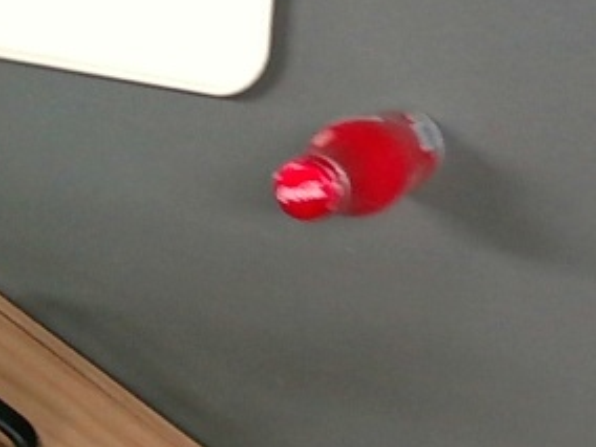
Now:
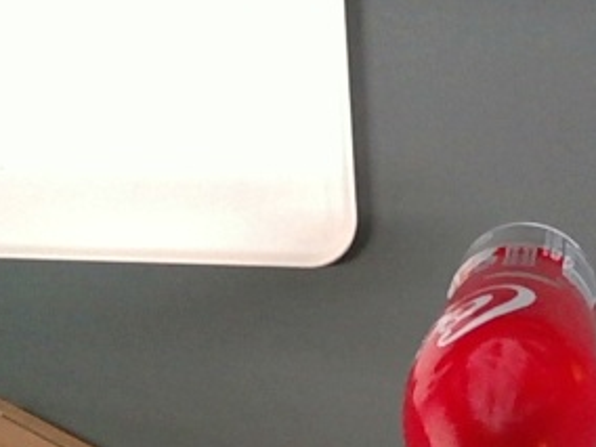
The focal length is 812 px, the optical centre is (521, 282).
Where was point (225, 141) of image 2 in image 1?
out of view
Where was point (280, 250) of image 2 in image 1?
[185, 75]
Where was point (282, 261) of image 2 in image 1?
[185, 87]
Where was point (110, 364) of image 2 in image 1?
out of view
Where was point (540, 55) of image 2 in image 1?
out of view
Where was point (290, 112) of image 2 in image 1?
out of view
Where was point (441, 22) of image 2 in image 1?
out of view
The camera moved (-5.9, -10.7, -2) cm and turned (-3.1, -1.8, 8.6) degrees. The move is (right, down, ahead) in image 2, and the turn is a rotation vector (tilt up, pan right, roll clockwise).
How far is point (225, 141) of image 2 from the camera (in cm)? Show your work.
Same point in image 1: out of view, so can't triangulate
Depth by eye: about 51.7 cm
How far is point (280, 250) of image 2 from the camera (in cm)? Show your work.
Same point in image 1: (185, 75)
Lens distortion: small
With the camera's turn undone = (185, 75) rotated by (3.1, 1.8, -8.6) degrees = (180, 82)
Disparity in y = 82 - 250 = -168 px
Pixels from centre = 82 - 282 = -200 px
Depth = (focal length * move down - pixels from centre * move ahead) / disparity = (812 * (-10.7) - (-200) * (-2)) / (-168) = (-8688.4 - 400) / (-168) = -9088.4 / (-168) = 54.1 cm
